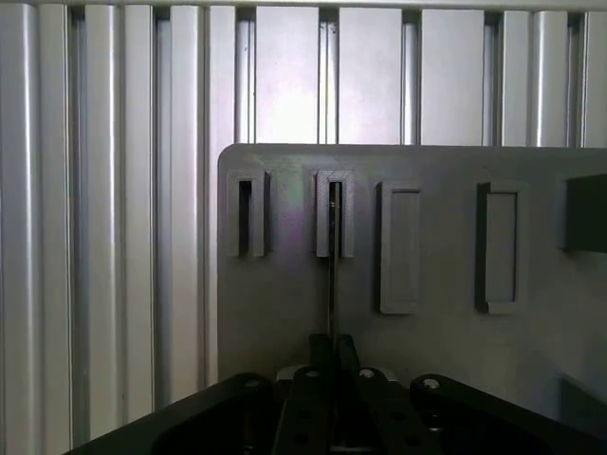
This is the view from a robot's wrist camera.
Q1. distance from camera to the point at (x=119, y=255)?
A1. 0.178 m.

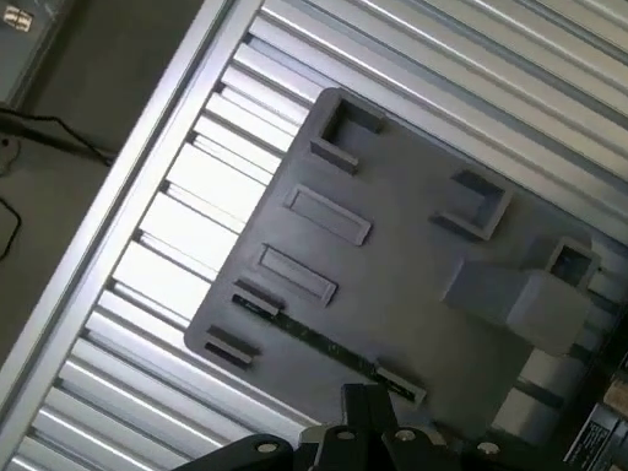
Q2. distance from camera to the point at (x=464, y=232)?
A2. 0.303 m.

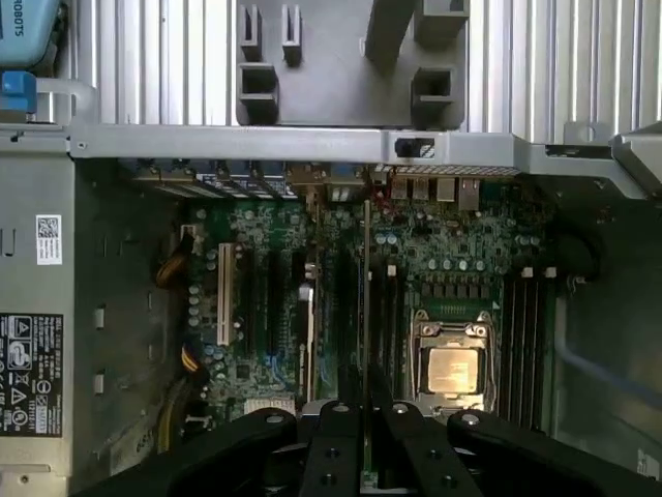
Q3. distance from camera to the point at (x=245, y=237)?
A3. 0.354 m.

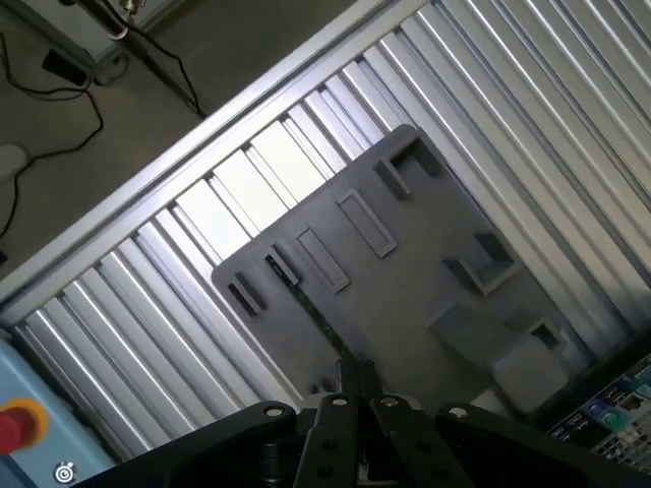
Q4. distance from camera to the point at (x=261, y=31)?
A4. 1.170 m.

